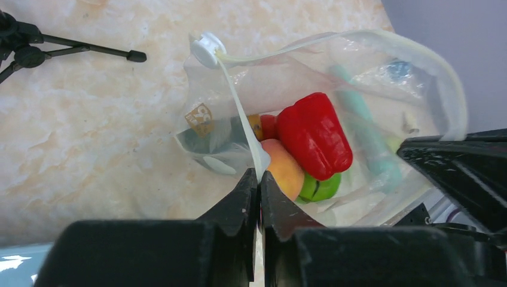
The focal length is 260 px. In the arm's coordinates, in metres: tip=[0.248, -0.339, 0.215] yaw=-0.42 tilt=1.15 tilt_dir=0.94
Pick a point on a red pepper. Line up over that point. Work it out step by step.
Red pepper: at (312, 137)
Going straight down, the gripper lands at: (192, 192)
Error right in the picture ≈ 0.080 m
Error up in the picture ≈ 0.044 m
Picture right, in the arm's axes = (cos(yaw), sin(yaw)) = (cos(-0.42), sin(-0.42)) = (0.913, -0.408)
Picture up, in the arm's axes = (-sin(yaw), cos(yaw)) = (0.408, 0.913)
Move = error right × picture right + error up × picture up = 0.080 × (0.913, -0.408) + 0.044 × (0.408, 0.913) = (0.091, 0.008) m
Goal = tip + move = (0.248, -0.339) + (0.091, 0.008) = (0.339, -0.331) m
Length of the move = √(0.091² + 0.008²) = 0.091 m
Lined up already (within 0.02 m)? 0.091 ≥ 0.02, so no
